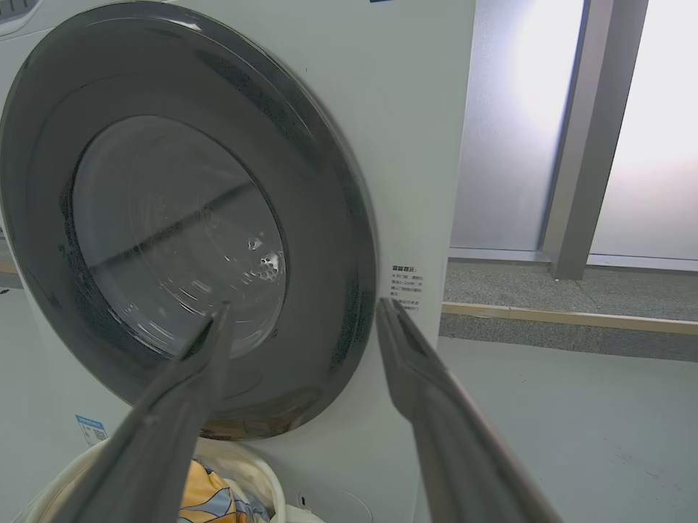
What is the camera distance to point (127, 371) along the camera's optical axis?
1.525ft

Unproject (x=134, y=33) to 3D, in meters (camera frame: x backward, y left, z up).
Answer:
(-0.292, 0.190, 0.204)

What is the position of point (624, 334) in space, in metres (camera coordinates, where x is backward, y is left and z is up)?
(-1.044, -0.745, -0.199)

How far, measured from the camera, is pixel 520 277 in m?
1.243

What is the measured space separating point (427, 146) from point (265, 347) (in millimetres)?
284

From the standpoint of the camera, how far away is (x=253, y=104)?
0.980ft

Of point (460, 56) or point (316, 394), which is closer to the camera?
point (460, 56)

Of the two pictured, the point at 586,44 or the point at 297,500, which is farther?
the point at 586,44

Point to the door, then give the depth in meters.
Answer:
[176,225], 0.445 meters

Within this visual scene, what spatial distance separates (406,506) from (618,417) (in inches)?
25.74

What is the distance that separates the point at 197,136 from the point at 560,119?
116.5 centimetres

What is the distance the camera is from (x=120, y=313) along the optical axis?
0.477m

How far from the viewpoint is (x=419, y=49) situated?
29.5 cm

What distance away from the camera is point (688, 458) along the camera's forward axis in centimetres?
76.0

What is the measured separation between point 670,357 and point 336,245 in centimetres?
117.1

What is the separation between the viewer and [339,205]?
1.018 feet

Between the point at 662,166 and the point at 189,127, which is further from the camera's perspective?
the point at 662,166

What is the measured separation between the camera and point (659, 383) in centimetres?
96.9
